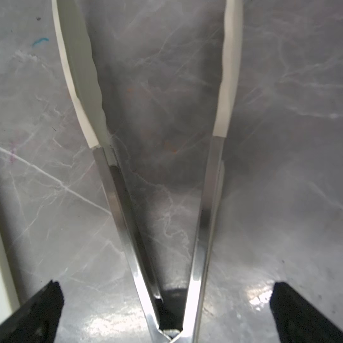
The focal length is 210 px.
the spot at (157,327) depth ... 13 cm
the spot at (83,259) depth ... 15 cm
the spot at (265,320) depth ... 14 cm
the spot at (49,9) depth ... 15 cm
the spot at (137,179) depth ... 14 cm
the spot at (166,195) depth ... 14 cm
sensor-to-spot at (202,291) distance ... 13 cm
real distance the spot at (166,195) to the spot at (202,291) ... 6 cm
